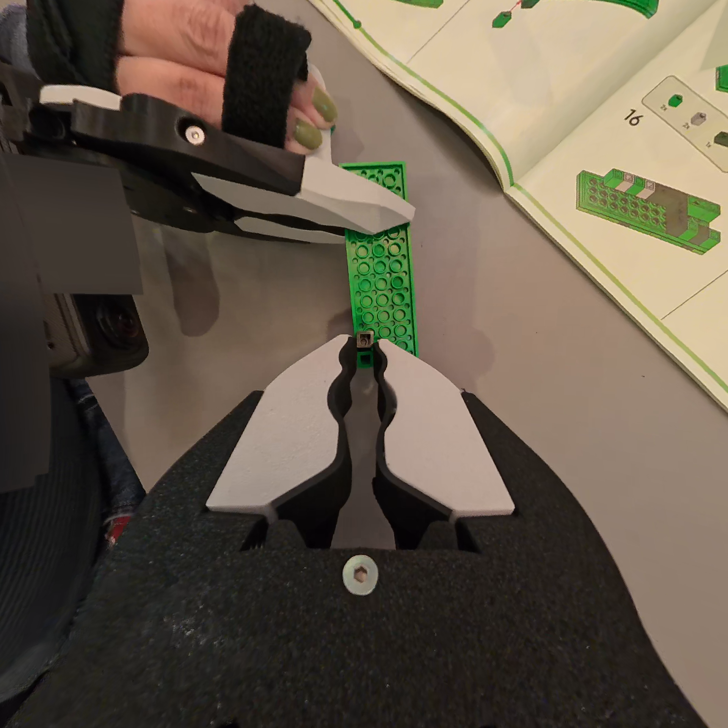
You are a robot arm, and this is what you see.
Which lies at the greater depth: the small grey brick at x=364, y=339 or the grey table at x=512, y=394?
Answer: grey table
Would the plate at x=380, y=275 be more than 92 millimeters from the camera in this shot? (yes/no)
Answer: yes
Tell me the distance from the viewpoint to the open instruction booklet at x=571, y=138. Use mm. Digits only.
Answer: 160
